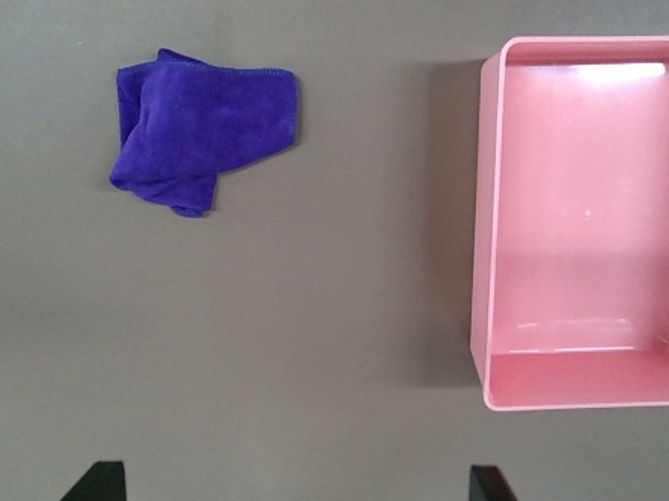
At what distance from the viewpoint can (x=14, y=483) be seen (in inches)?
26.02

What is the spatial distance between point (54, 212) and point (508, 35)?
46.9cm

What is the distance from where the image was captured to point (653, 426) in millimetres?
639

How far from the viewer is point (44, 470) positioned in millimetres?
656

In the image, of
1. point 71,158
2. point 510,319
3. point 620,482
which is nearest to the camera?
point 71,158

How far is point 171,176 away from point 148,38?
130mm

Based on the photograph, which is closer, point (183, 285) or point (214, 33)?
point (214, 33)

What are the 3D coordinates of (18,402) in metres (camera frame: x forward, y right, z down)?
(0.634, -0.345, 0.167)

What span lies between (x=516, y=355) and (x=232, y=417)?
31.4cm

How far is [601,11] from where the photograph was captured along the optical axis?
0.532 metres

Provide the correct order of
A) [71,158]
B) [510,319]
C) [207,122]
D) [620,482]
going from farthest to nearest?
[620,482]
[510,319]
[71,158]
[207,122]

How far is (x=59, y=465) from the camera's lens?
0.655 metres

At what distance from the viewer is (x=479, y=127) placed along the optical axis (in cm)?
55.1

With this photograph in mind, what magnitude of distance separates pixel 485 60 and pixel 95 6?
355 millimetres

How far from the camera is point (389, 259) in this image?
592 mm

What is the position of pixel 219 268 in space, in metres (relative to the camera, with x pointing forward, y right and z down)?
(0.596, -0.117, 0.019)

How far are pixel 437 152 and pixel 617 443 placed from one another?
0.390 m

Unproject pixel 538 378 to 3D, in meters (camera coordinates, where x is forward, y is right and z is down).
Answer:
(0.565, 0.200, 0.126)

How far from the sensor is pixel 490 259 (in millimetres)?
498

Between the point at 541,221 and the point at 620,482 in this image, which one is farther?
the point at 620,482

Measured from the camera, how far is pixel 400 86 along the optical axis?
0.550m

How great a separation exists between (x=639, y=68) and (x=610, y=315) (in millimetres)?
247

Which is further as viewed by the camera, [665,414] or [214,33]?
[665,414]
